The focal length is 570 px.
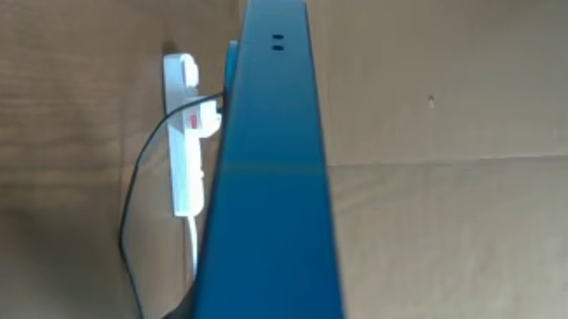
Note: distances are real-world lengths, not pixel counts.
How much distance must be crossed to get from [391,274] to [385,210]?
125 mm

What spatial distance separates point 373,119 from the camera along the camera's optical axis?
3.580 feet

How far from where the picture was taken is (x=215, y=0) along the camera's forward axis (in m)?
0.960

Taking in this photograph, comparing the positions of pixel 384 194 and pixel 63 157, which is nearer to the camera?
pixel 63 157

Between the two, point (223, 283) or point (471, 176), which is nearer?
point (223, 283)

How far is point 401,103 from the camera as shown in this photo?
1079 millimetres

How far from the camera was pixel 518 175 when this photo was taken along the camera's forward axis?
1.060 metres

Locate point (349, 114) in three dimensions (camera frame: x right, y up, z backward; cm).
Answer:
(12.5, 8.9, -109.9)

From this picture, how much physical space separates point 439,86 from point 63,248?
787mm

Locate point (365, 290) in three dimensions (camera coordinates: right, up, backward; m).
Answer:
(0.156, -0.250, -1.133)

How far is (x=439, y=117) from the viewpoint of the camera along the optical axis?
1071mm

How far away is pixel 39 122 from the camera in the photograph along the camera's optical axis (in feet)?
1.435

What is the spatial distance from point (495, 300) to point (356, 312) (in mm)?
259

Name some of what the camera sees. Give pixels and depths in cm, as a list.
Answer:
- brown cardboard sheet [500,138]: 105.6 cm

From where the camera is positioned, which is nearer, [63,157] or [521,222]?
[63,157]

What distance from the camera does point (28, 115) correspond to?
1.391 ft

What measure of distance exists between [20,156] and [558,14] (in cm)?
94.4

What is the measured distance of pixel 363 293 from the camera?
1.133 meters
